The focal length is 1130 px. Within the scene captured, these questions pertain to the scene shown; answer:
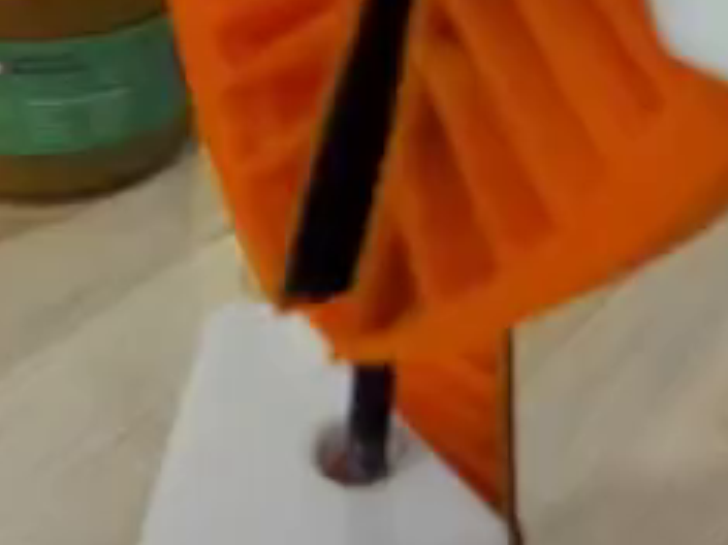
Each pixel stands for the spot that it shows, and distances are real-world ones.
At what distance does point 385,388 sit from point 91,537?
9.73 inches

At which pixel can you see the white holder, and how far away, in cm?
(246, 537), 10.5 cm

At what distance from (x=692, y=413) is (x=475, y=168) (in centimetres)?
28.4

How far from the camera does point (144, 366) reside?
15.62 inches

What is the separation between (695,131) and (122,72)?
354 millimetres

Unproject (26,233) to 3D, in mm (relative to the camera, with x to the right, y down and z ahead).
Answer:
(-127, -16, 449)

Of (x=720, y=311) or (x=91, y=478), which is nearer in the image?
(x=91, y=478)

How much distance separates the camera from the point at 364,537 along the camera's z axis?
0.342 ft

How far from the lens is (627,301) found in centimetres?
42.0

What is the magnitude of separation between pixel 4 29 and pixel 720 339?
0.905 feet

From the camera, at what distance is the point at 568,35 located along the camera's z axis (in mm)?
110

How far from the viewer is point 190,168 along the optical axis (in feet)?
1.578

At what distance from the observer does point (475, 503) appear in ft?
0.357

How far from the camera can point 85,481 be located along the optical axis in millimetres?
361

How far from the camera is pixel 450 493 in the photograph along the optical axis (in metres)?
0.110

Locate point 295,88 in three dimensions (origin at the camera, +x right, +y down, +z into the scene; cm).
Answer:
(-0.8, -2.2, 13.8)

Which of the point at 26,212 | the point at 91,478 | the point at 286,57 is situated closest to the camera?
the point at 286,57
